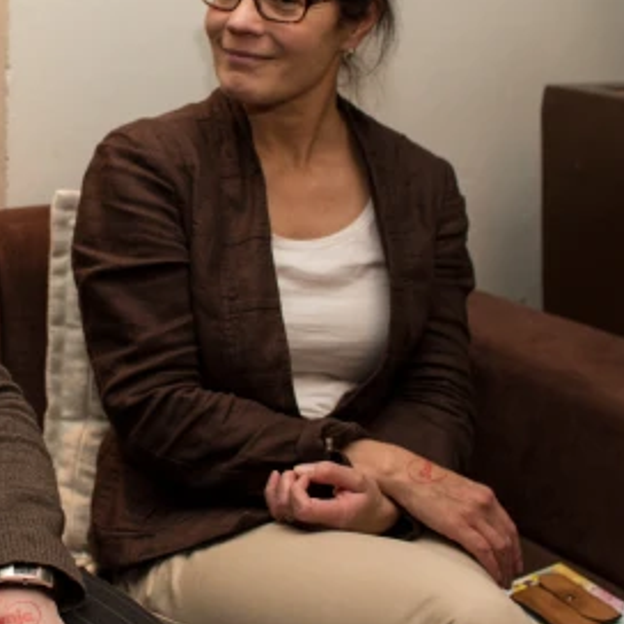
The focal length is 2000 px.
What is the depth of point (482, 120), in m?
2.393
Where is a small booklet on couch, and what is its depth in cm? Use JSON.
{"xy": [579, 613], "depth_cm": 177.0}
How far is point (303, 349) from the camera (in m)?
1.873
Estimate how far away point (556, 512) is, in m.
1.943
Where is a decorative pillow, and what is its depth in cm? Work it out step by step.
Position in the image: (72, 391)
Edge pixels: (58, 193), (81, 565)
Apparent size = sqrt((81 - 58)^2 + (565 - 193)^2) = 373 px
Actual size ≈ 36.0 cm
Depth = focal length * actual size / apparent size = 2000 * 36.0 / 373 = 193.0 cm
